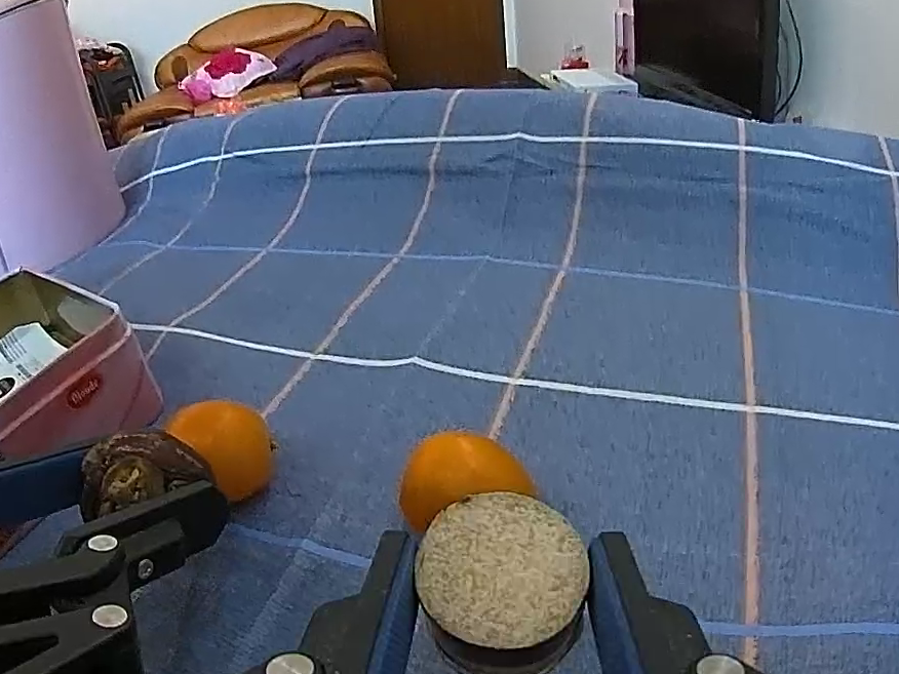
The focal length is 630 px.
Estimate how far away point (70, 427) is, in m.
0.201
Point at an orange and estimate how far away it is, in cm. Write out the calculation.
Pixel: (453, 465)
Edge pixels: (399, 492), (513, 456)
Apparent span = √((513 − 399)² + (492 − 456)²) = 120 px
Physical span ≈ 3.4 cm
Depth = focal length × physical span / apparent span = 630 × 3.4 / 120 = 17.9 cm
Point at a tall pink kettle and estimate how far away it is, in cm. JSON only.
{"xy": [31, 168], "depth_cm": 34.9}
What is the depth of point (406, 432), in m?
0.222
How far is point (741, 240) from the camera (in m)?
0.305
